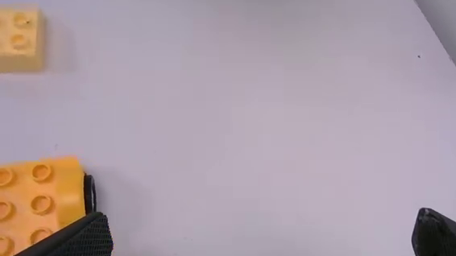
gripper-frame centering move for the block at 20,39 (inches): left: 5.7; up: 1.2
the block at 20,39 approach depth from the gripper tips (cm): 11.8
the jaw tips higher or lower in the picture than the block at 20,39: lower
